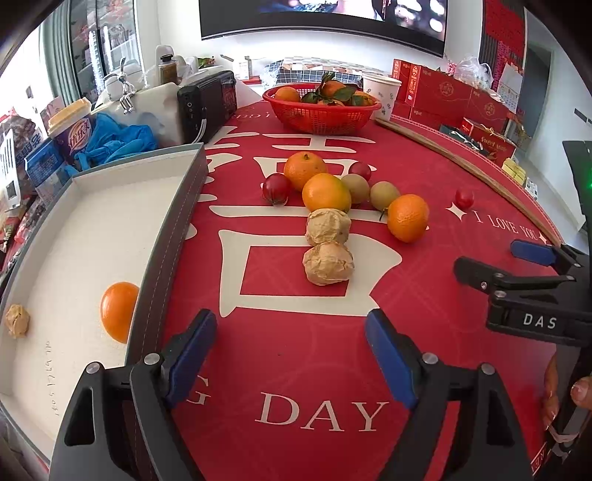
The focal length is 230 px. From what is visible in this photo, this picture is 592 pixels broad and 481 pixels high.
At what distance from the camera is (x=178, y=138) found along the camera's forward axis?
0.834 feet

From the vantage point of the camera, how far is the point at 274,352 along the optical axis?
0.368ft

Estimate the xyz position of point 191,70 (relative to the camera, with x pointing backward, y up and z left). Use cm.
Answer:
(-23.5, 27.3, 14.8)

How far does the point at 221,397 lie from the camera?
0.096m

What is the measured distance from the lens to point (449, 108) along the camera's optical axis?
3.017ft

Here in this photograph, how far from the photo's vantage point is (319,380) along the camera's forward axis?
10.2cm

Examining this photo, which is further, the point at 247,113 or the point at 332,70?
the point at 332,70

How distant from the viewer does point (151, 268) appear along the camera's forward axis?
0.347 feet

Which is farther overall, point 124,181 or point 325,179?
point 124,181

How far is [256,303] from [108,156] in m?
0.277

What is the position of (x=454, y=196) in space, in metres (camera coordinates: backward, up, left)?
(-0.200, 0.063, -0.183)

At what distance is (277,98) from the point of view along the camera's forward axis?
247mm

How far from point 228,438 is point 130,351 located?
0.207ft

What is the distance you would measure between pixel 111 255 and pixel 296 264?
156 mm

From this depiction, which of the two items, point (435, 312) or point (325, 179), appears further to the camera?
point (325, 179)

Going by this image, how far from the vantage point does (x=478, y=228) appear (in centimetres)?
17.1

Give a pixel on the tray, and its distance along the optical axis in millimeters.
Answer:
(168,237), 130 millimeters

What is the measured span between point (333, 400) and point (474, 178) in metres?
0.332
